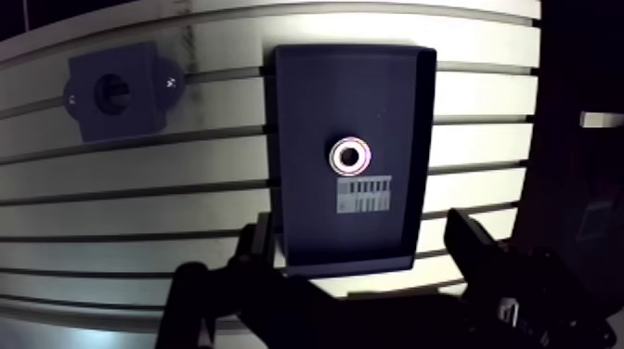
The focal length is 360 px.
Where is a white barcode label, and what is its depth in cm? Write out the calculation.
Position in the image: (370, 195)
Endpoints: (336, 194), (390, 194)
Span in pixels = 390 - 336 = 54 px
Actual span ≈ 5.1 cm
Distance from the camera = focal length × actual span / span in pixels = 360 × 5.1 / 54 = 34.0 cm
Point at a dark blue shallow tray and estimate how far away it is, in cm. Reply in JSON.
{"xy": [306, 92], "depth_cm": 28.4}
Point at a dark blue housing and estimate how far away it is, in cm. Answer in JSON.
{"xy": [117, 91], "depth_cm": 27.2}
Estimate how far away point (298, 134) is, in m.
0.297
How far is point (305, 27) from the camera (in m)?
0.267
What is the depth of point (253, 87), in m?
0.284
